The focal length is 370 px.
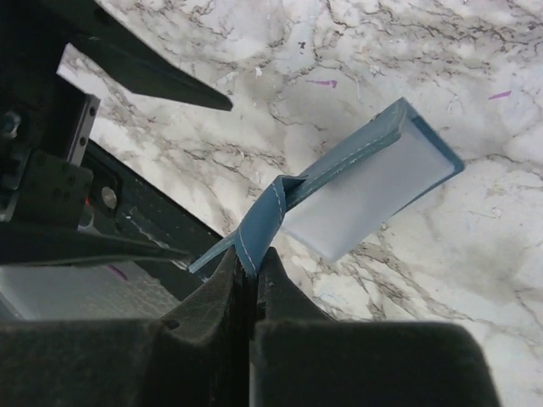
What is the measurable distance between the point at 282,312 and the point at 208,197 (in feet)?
1.071

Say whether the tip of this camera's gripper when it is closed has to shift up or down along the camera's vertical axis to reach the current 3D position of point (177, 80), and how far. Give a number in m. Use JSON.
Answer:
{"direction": "up", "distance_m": 0.087}

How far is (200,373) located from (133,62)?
18.2 centimetres

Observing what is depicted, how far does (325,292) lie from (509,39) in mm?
242

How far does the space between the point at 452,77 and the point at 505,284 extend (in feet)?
0.488

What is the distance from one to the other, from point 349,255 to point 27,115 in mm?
252

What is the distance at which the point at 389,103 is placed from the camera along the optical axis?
0.872ft

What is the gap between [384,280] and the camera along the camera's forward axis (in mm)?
310

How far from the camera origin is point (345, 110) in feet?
0.938

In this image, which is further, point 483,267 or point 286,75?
point 286,75

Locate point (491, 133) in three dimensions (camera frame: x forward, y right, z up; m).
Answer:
(0.237, 0.143, 0.045)

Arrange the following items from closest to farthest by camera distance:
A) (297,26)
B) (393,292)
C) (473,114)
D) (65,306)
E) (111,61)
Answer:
(111,61)
(473,114)
(297,26)
(393,292)
(65,306)

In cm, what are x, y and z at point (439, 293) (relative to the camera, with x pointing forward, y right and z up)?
(28.8, 13.2, -7.1)

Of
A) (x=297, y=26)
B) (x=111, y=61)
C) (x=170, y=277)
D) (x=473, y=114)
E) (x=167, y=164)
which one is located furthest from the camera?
(x=170, y=277)

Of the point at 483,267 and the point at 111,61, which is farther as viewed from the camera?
the point at 483,267

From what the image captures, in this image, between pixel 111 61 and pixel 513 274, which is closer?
pixel 111 61

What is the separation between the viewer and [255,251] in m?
0.118

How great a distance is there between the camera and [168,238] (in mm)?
455

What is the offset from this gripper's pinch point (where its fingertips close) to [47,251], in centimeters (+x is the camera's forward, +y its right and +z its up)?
(1.9, -9.8, -0.2)

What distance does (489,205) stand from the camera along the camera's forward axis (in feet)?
0.819

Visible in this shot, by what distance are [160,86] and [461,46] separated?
0.188 m

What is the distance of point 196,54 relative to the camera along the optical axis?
34.8 cm

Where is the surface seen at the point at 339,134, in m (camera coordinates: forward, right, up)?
(0.294, 0.054, 0.055)

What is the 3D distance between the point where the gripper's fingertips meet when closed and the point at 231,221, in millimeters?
242

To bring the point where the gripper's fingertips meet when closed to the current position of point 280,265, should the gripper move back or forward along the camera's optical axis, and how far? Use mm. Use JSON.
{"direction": "back", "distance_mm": 33}

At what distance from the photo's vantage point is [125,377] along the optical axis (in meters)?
0.030

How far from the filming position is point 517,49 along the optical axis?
21.7 centimetres
